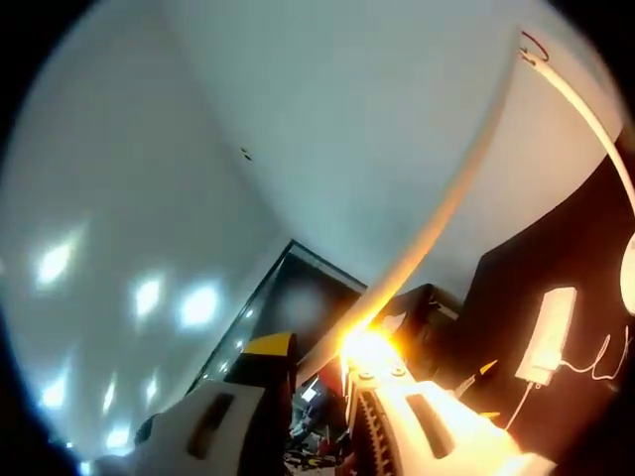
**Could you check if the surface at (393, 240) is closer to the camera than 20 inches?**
No

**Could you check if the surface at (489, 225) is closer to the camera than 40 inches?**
Yes

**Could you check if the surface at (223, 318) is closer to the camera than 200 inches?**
Yes

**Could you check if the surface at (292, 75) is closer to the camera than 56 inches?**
Yes

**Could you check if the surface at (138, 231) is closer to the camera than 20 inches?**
No

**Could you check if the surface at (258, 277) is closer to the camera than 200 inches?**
Yes

